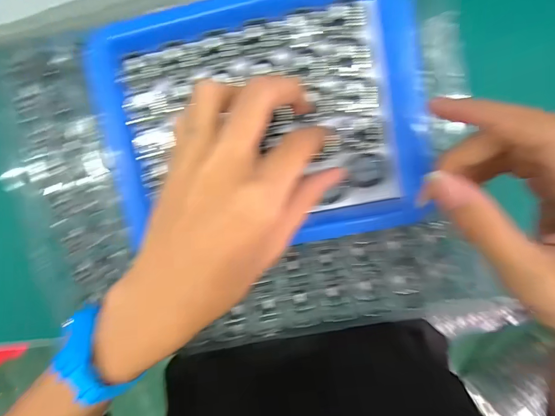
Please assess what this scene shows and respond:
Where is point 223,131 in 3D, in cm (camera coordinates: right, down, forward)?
(-2.7, -3.8, 15.9)

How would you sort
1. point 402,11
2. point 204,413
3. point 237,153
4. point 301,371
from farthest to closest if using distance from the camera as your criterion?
point 301,371 > point 204,413 > point 402,11 > point 237,153

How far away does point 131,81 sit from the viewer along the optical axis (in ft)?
0.753

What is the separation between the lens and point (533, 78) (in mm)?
374

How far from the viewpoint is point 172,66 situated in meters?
0.233

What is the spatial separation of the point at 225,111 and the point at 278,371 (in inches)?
12.76

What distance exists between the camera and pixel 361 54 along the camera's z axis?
23.3 cm

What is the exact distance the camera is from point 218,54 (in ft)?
0.757

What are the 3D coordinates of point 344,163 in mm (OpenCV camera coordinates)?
(48, -33, 249)

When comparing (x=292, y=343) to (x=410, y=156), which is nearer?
(x=410, y=156)

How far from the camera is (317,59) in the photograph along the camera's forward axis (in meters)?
0.234

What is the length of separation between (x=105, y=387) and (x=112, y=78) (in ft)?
0.668

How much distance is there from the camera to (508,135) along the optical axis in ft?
0.499

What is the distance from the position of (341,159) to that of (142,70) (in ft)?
0.525

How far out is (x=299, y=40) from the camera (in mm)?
230

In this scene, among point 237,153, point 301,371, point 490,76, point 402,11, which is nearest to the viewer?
point 237,153

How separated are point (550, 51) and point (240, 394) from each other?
0.479 metres

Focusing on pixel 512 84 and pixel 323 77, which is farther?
pixel 512 84

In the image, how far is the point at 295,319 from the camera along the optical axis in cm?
28.9

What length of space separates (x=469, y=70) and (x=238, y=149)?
0.420 metres

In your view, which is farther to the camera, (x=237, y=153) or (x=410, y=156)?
(x=410, y=156)

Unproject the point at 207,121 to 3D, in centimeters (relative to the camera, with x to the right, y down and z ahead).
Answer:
(-3.6, -4.3, 16.0)

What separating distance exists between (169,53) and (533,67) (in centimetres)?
37.8
